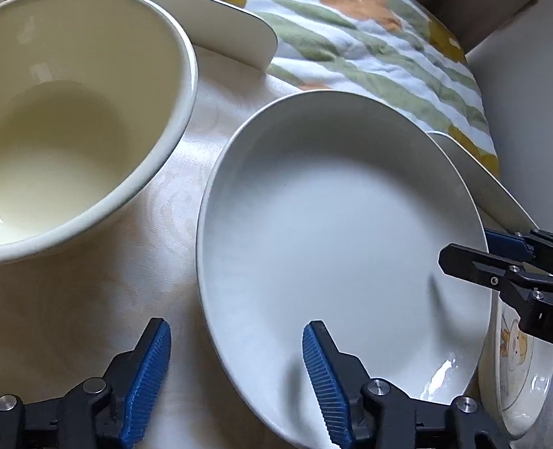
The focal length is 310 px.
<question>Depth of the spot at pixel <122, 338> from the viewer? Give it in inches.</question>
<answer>4.1 inches</answer>
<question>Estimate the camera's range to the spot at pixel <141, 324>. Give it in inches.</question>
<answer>4.3 inches</answer>
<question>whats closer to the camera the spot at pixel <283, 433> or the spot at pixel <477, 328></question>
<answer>The spot at pixel <283, 433></answer>
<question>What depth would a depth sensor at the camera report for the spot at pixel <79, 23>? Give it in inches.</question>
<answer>3.4 inches</answer>
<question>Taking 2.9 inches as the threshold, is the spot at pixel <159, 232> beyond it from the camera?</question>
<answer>Yes</answer>
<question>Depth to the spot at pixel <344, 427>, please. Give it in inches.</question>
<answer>2.6 inches</answer>
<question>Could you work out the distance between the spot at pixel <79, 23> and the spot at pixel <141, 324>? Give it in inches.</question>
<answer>5.0 inches</answer>
